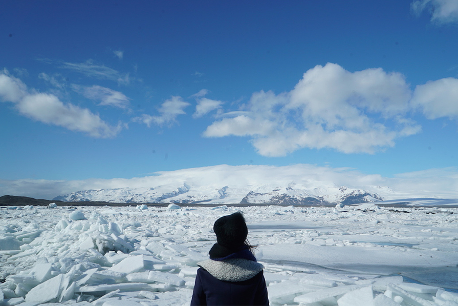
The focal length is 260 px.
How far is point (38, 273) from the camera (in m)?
4.00
